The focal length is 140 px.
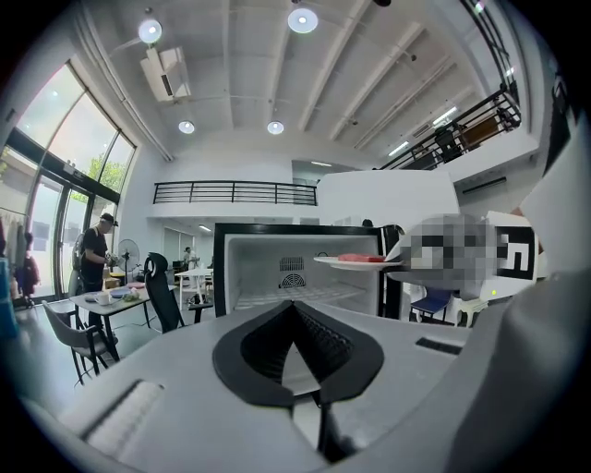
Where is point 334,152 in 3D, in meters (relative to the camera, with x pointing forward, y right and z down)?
(5.316, 1.697, -3.459)

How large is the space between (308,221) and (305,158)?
2.487 metres

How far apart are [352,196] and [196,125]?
5674mm

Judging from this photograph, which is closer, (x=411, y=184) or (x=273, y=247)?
(x=273, y=247)

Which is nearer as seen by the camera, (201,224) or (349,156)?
(201,224)

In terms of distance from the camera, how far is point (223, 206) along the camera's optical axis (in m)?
4.205

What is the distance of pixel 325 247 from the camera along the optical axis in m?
0.524

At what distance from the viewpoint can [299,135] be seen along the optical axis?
16.534 feet

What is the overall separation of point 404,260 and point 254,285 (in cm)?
42.4

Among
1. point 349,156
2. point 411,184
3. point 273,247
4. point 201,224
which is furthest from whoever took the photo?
point 349,156

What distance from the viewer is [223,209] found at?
4.197 m

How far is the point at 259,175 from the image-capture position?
15.085 ft

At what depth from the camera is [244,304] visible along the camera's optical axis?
11.71 inches

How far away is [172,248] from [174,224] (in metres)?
0.997

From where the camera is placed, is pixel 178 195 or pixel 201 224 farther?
pixel 201 224

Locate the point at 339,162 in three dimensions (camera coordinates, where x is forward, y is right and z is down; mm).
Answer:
(5311, 1865, -3020)

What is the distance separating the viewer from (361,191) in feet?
9.823

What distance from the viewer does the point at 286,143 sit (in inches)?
192.21

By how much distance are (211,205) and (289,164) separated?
310.0cm

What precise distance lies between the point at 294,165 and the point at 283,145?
89.1 centimetres

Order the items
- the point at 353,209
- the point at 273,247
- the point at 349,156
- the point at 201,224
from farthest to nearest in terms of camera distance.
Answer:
the point at 349,156, the point at 201,224, the point at 353,209, the point at 273,247

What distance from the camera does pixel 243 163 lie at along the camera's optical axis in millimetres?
4443

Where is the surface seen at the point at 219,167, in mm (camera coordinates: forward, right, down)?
(4194, -2598, -2292)
